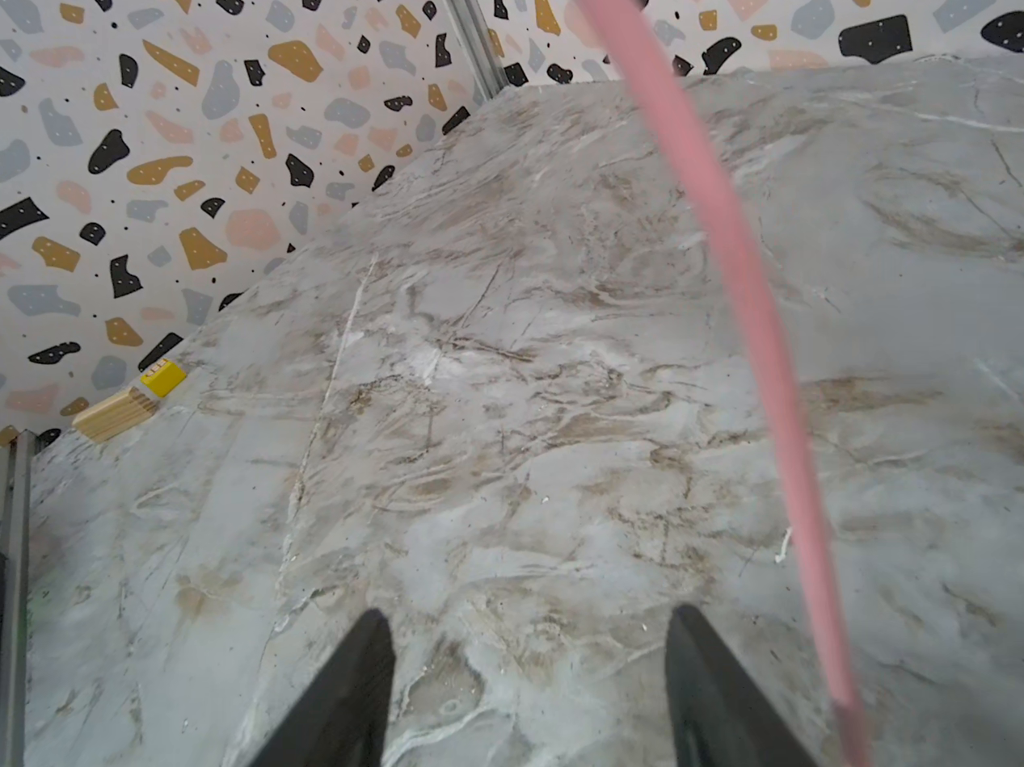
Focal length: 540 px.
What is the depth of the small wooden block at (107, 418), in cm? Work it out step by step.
Physical size ≈ 6.8 cm
Opposite edges: (80, 432), (150, 397)
Size in the image = √((150 − 80)² + (432 − 397)²) = 78 px
Distance from the camera = focal length × physical size ÷ size in the image = 540 × 6.8 ÷ 78 = 47.1 cm
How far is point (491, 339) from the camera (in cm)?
38.6
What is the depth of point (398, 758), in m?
0.22
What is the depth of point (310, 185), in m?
0.73
